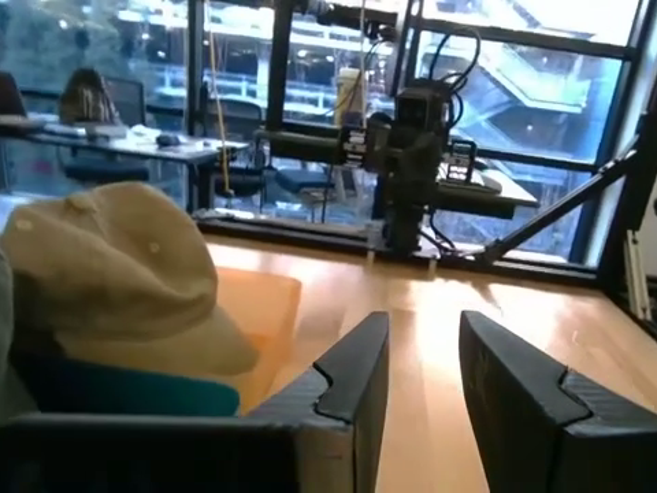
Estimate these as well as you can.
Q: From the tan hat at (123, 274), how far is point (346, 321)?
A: I get 28.6cm.
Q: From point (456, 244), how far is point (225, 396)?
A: I get 60.5cm.
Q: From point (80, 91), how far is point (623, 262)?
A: I get 257.5cm.
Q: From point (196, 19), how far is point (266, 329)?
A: I get 328.6cm.
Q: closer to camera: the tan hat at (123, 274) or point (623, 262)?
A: I'd say the tan hat at (123, 274).
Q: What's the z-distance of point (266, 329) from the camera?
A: It's roughly 48.3cm from the lens.
